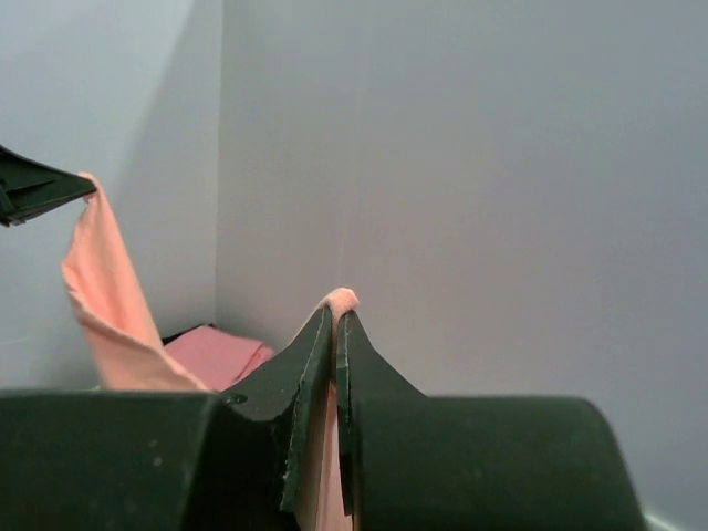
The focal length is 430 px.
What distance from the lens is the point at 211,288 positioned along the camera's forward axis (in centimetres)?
120.3

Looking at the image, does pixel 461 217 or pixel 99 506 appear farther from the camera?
pixel 461 217

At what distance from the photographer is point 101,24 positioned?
31.08 inches

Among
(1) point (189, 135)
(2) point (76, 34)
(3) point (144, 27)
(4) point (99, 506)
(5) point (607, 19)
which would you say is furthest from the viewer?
(1) point (189, 135)

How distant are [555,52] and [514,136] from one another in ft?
0.420

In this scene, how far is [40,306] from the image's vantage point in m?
0.848

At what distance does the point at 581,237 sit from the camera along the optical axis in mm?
677

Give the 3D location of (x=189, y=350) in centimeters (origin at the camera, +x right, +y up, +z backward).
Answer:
(-39.1, -18.5, -102.5)

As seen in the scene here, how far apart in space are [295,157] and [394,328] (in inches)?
16.88

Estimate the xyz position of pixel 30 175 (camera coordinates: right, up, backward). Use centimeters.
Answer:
(-33.7, 10.1, -44.6)

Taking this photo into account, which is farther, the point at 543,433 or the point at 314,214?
the point at 314,214

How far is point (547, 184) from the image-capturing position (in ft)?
2.245

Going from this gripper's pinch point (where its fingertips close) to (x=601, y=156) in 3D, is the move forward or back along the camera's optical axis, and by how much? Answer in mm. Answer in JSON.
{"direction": "forward", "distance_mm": 483}

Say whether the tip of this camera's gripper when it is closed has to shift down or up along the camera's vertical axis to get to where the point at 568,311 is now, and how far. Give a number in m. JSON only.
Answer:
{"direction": "down", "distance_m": 0.049}

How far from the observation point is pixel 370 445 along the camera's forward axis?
1.31 inches

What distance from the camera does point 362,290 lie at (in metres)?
0.949

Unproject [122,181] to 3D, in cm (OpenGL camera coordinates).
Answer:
(-48.9, 19.0, -90.6)

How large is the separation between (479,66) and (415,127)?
14.6cm

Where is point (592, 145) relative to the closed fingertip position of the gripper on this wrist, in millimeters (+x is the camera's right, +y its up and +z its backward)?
(359, 204, -486)

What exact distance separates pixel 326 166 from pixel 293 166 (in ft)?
0.300

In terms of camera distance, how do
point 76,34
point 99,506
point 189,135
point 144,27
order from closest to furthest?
1. point 99,506
2. point 76,34
3. point 144,27
4. point 189,135

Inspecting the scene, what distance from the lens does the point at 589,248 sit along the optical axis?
676 mm

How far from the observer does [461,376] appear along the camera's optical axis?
0.866m

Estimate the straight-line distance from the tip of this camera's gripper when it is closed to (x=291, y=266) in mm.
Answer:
909

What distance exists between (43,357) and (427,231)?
0.823 meters

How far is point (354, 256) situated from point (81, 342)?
62.8 cm

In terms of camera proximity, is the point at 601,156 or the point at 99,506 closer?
the point at 99,506
